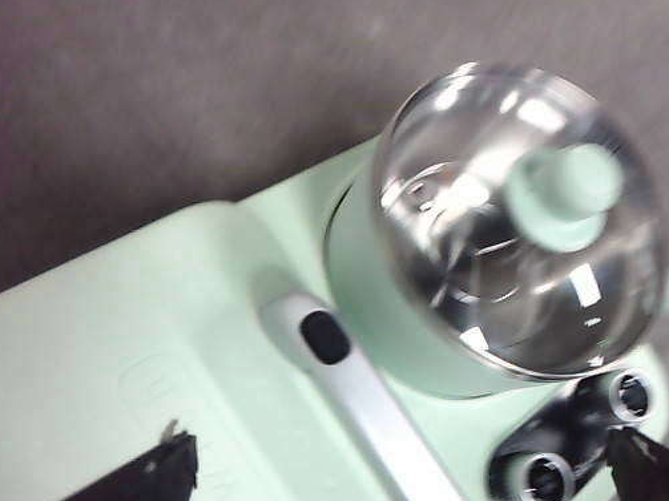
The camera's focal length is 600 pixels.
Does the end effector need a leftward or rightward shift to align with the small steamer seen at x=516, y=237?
right
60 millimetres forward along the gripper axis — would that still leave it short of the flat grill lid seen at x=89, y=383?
yep
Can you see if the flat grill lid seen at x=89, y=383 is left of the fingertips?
yep
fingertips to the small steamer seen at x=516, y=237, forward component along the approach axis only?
16.0 centimetres
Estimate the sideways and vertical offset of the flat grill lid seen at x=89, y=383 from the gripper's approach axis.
13.0 centimetres left; 4.6 centimetres down
